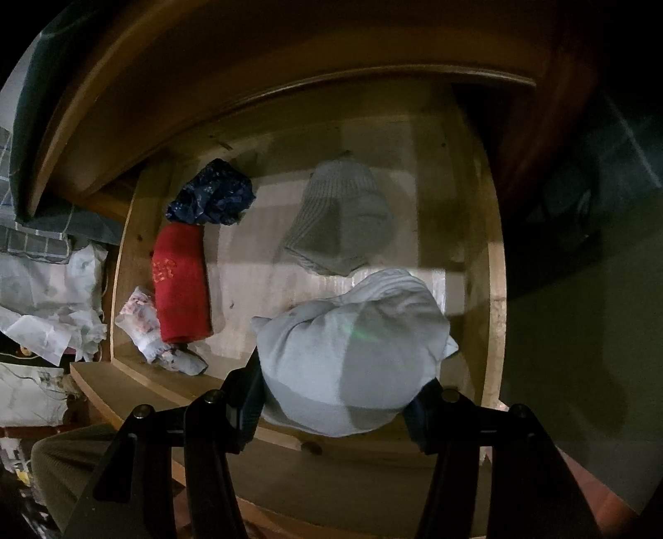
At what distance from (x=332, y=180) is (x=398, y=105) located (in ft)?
0.376

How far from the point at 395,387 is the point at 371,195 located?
0.136m

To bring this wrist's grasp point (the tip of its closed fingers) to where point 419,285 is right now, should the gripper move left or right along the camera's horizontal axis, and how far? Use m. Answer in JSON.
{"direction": "right", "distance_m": 0.039}

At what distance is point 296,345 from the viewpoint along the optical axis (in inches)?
3.61

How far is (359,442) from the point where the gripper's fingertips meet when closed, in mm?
65

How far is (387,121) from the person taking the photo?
218 millimetres

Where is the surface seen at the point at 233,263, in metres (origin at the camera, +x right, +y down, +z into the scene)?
(-0.098, -0.019, 0.247)

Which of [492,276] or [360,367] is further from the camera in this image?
[492,276]

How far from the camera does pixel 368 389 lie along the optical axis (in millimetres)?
84

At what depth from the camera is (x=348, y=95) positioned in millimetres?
193

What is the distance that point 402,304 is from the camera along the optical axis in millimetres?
99

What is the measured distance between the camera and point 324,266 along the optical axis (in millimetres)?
190

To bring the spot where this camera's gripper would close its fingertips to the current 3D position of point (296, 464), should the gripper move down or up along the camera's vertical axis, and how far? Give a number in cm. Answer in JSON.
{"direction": "down", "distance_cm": 6.7}

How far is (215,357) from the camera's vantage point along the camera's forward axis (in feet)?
0.782

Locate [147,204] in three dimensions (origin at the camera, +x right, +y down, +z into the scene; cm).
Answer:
(-23.1, -9.9, 25.1)

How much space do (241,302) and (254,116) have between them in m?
0.197

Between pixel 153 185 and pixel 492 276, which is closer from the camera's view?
pixel 492 276

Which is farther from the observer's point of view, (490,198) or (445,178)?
(445,178)

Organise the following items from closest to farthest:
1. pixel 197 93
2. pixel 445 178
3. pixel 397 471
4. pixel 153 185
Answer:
pixel 197 93 → pixel 397 471 → pixel 445 178 → pixel 153 185

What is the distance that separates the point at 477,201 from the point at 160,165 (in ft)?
1.172

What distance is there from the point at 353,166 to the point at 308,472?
0.209 meters

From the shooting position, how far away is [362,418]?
8.5cm

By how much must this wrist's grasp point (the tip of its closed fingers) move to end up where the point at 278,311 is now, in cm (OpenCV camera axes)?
(-4.7, -1.0, 9.5)

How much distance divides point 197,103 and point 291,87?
0.155 feet

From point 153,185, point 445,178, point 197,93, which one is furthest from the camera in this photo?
point 153,185

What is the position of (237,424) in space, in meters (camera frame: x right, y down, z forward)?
(-0.030, 0.045, 0.069)

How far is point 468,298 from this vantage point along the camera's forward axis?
0.164m
